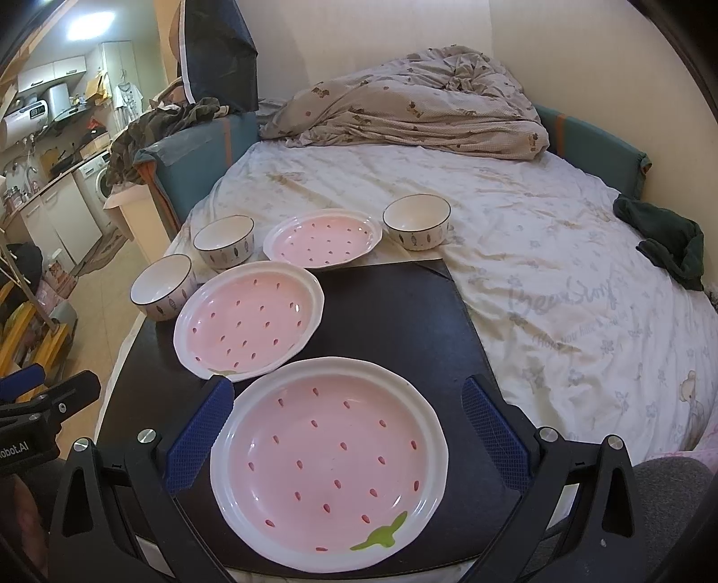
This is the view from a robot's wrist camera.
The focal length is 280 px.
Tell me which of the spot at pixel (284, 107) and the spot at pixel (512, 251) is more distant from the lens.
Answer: the spot at pixel (284, 107)
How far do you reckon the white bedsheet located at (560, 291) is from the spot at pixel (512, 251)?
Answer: 4.2 in
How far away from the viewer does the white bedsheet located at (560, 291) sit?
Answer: 12.2 in
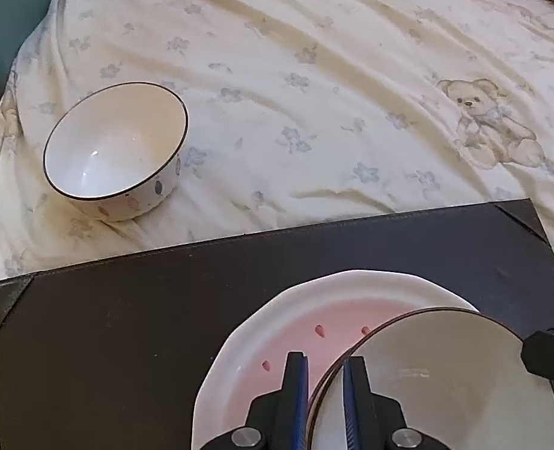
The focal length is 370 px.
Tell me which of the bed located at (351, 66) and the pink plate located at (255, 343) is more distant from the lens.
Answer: the bed
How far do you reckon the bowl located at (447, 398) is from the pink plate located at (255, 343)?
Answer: 4.0 in
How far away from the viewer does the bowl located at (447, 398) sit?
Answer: 5.1 in
